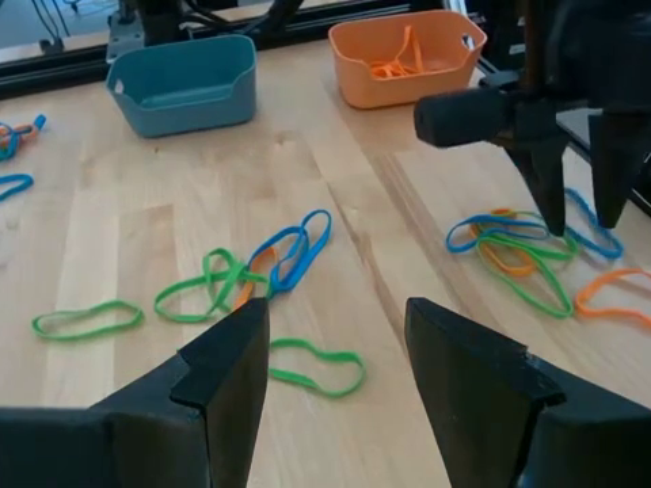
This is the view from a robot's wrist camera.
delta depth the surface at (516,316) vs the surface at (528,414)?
~23.9 cm

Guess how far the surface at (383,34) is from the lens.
~51.0 cm

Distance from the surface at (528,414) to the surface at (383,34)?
~52.2 cm

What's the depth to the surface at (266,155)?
~43.4 cm

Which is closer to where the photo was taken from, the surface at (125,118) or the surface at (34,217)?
the surface at (34,217)

